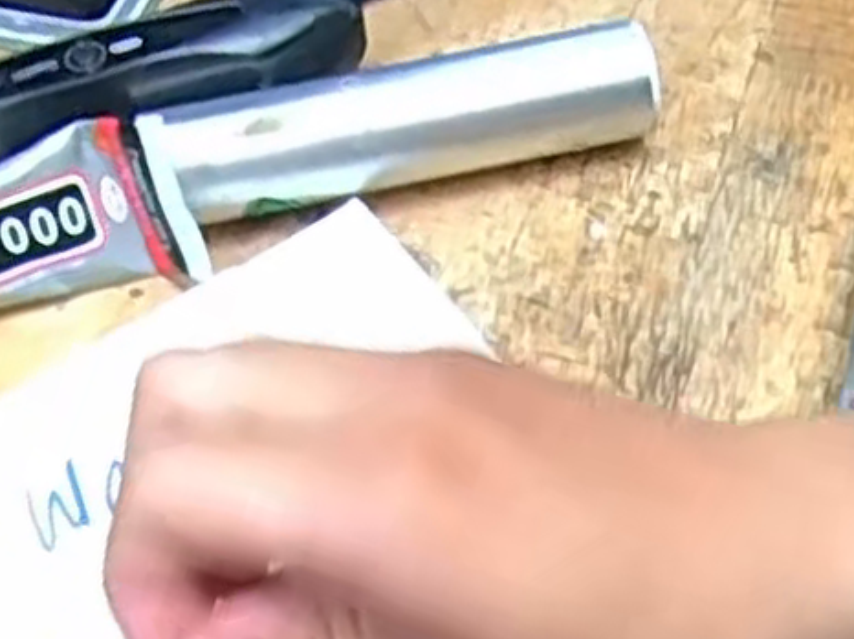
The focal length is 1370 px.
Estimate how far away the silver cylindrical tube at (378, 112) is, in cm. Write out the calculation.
Edges: (174, 171), (657, 73)
Real size ≈ 13.9 cm
Size in the image = √((657 - 174)² + (171 - 73)²) = 493 px
Depth = focal length × real size / size in the image = 1370 × 13.9 / 493 = 38.6 cm
